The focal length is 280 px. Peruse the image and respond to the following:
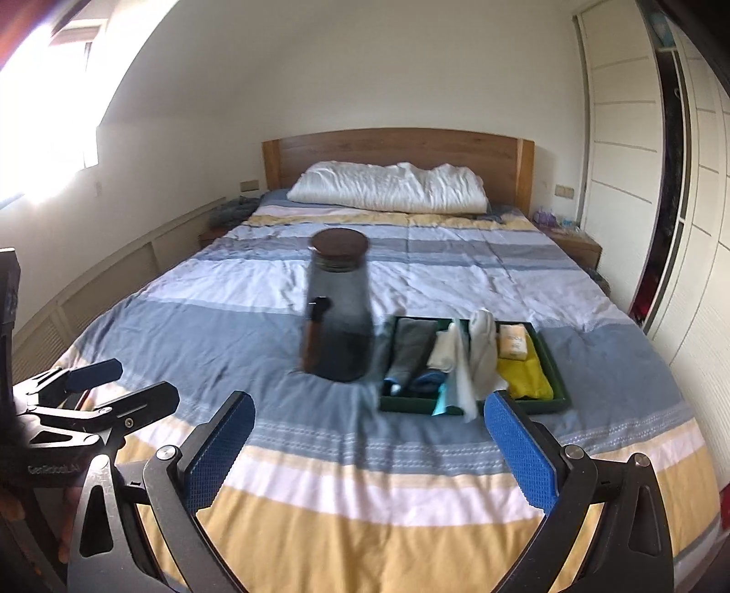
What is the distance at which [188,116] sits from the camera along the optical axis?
1298 mm

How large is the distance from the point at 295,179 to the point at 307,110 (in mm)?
524

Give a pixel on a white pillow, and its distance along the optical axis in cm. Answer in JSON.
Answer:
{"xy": [388, 187], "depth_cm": 137.2}

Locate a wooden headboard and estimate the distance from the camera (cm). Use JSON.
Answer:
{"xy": [397, 151], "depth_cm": 161.9}

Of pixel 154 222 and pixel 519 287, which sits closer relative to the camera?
pixel 519 287

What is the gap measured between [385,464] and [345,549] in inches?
5.34

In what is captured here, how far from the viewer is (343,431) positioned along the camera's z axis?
1.301 feet

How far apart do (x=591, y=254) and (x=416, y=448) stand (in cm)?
184.8

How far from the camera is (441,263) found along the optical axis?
900 mm

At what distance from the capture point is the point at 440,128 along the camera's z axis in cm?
150.3

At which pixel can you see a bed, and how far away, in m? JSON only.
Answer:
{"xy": [388, 456], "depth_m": 0.359}

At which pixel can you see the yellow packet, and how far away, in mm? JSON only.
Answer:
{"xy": [513, 345], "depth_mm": 487}

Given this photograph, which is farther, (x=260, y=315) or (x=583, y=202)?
(x=583, y=202)

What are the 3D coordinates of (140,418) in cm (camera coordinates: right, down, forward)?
(-11.1, 5.1, 9.8)

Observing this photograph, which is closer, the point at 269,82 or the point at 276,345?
the point at 276,345

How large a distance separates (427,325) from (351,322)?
14.6 centimetres

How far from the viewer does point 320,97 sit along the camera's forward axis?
59.58 inches

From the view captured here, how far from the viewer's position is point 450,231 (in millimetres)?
1201

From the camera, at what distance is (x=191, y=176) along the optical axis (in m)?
1.553

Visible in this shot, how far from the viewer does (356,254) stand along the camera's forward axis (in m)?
0.393

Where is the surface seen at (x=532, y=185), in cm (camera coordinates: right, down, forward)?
(114.9, -89.3, 162.1)
